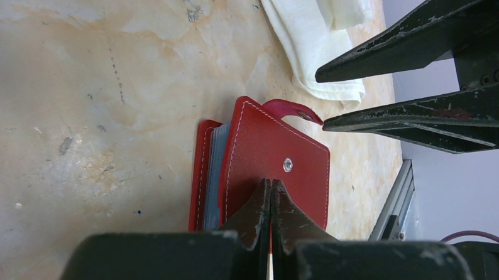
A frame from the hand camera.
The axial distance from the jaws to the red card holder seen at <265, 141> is 0.02 m.
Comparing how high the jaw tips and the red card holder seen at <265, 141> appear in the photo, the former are lower.
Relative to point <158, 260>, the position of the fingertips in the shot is higher.
